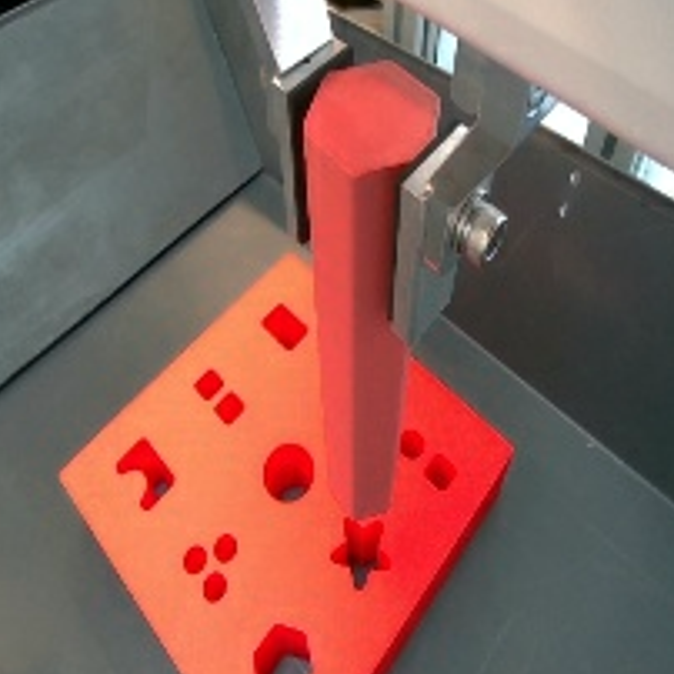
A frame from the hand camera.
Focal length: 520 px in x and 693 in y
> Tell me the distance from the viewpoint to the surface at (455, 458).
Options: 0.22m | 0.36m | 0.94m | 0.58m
0.36m
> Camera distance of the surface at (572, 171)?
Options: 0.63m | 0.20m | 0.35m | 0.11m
0.35m
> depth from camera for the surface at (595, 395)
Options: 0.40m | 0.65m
0.40m
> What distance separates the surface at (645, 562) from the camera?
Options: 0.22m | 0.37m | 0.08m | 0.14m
0.37m
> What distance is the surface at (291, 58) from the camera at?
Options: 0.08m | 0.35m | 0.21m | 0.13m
0.13m
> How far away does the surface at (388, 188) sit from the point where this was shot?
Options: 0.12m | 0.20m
0.12m
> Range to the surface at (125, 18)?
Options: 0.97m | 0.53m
0.53m
